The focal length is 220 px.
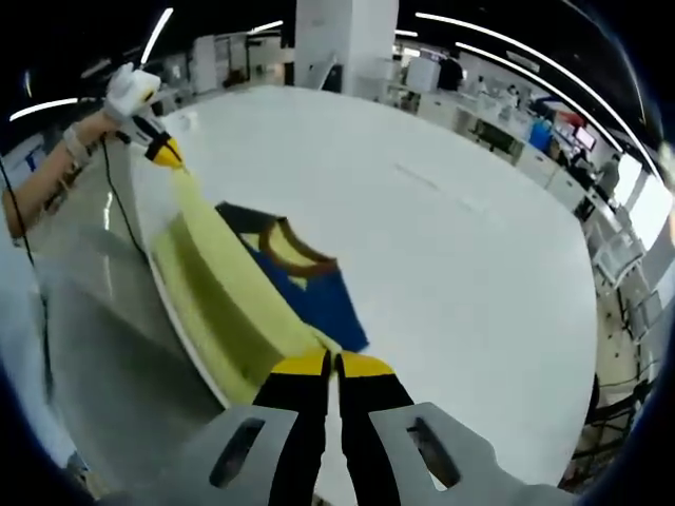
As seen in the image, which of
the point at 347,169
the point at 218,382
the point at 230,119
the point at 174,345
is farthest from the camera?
the point at 230,119

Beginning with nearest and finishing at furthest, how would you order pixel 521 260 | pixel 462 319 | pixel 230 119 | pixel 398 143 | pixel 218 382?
pixel 218 382, pixel 462 319, pixel 521 260, pixel 398 143, pixel 230 119

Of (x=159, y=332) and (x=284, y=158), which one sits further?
(x=284, y=158)

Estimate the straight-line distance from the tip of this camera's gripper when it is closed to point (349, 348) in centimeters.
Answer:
12.3

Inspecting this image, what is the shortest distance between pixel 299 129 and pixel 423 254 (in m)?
0.590

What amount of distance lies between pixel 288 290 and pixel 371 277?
0.115 m

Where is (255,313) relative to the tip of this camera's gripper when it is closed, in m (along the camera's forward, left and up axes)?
(0.029, 0.069, 0.011)

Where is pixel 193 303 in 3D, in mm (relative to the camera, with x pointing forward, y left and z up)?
(258, 191, -67)

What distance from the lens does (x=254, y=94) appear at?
116.9cm

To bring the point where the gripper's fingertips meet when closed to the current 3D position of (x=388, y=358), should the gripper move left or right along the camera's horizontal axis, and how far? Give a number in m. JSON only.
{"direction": "right", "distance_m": 0.053}

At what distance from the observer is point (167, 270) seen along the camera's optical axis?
11.26 inches

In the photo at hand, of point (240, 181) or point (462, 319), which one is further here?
point (240, 181)

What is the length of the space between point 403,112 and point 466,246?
0.925 m

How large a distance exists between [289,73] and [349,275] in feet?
12.417

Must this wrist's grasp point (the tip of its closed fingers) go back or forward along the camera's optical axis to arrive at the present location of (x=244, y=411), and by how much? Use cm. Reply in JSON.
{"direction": "back", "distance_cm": 7.0}

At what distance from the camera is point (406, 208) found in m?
0.414

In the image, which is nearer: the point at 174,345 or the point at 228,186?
the point at 174,345

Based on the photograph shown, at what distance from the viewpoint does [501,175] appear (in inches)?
23.64

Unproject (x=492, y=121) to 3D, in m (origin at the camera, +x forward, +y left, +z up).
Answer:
(1.473, -1.534, 1.284)

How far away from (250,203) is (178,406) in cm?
35.8

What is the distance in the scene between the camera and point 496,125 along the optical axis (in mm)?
1470

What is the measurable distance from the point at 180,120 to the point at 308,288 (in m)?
1.312

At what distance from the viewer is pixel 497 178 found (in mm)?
577

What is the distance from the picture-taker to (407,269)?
321mm

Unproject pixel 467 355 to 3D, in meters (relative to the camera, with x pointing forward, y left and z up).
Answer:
(0.234, -0.177, -0.134)

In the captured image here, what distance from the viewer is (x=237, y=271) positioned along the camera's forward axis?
177 millimetres

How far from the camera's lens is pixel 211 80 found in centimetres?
383.2
